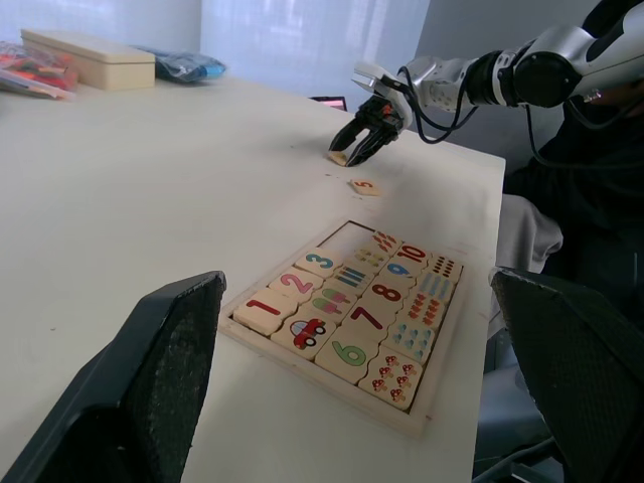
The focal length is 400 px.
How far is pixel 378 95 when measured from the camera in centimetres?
52.5

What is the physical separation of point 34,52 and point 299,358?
2.221 ft

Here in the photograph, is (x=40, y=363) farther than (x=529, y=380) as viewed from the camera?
Yes

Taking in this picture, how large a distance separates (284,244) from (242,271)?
0.185 feet

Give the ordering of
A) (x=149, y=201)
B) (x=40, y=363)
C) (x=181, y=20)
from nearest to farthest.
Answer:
(x=40, y=363) → (x=149, y=201) → (x=181, y=20)

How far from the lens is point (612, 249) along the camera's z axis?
2.885 ft

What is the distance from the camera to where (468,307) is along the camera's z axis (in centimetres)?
29.7

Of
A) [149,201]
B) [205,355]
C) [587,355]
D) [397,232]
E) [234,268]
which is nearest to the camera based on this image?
[587,355]

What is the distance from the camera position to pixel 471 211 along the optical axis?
48.0 cm

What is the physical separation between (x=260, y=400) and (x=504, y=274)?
0.134 metres

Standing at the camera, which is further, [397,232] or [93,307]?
[397,232]

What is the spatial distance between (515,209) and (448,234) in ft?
1.954

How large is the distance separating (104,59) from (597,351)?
71.8 centimetres

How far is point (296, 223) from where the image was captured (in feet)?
1.166

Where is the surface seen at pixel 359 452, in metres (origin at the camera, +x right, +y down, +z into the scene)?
(0.016, 0.093, 0.174)

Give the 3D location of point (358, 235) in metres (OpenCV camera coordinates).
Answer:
(0.032, -0.007, 0.361)

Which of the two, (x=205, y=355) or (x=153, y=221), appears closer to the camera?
(x=205, y=355)

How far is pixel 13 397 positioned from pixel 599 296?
207 mm

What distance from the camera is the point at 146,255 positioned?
0.873 ft

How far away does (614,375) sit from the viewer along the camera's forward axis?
6.2cm

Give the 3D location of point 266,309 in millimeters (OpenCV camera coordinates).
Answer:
(-35, 40, 239)

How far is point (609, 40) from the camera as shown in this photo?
375mm

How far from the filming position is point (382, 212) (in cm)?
42.3
